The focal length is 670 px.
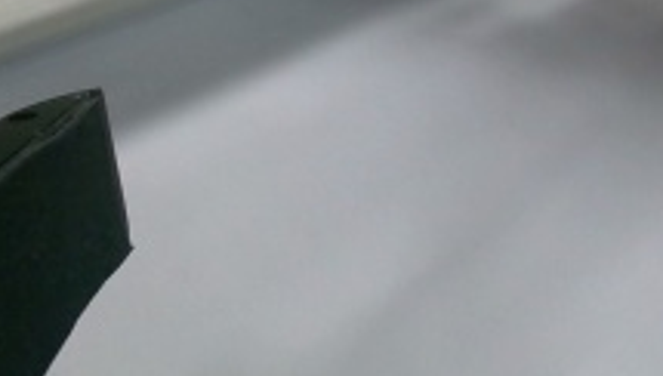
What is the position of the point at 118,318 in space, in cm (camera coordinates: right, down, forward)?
(-5.0, 3.1, 16.7)

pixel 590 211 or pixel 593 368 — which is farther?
pixel 590 211

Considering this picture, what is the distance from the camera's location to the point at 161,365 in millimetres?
161

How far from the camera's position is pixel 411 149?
0.674ft

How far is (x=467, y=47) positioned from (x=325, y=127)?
6.6 cm

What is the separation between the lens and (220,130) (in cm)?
20.4

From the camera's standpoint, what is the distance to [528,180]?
0.662 ft

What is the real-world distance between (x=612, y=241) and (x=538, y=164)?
0.106 feet

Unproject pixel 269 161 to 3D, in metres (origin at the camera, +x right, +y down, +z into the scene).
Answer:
(-0.018, -0.008, 0.199)

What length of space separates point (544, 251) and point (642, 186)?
0.04 meters

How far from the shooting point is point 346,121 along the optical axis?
21.1 centimetres

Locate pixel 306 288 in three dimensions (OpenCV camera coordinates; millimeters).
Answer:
(-6, 25, 175)

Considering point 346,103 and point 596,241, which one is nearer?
point 596,241

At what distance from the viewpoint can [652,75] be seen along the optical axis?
235 mm

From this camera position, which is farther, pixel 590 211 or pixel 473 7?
pixel 473 7

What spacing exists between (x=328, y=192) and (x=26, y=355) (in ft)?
0.40

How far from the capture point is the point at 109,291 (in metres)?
0.17

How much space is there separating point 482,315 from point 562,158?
0.212 feet

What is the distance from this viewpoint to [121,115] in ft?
0.67

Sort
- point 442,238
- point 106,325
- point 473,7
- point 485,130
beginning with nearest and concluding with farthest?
1. point 106,325
2. point 442,238
3. point 485,130
4. point 473,7

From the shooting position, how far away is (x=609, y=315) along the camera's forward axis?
0.577ft

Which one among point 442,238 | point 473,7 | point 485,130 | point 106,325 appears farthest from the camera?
point 473,7

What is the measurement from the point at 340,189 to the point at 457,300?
0.05 meters
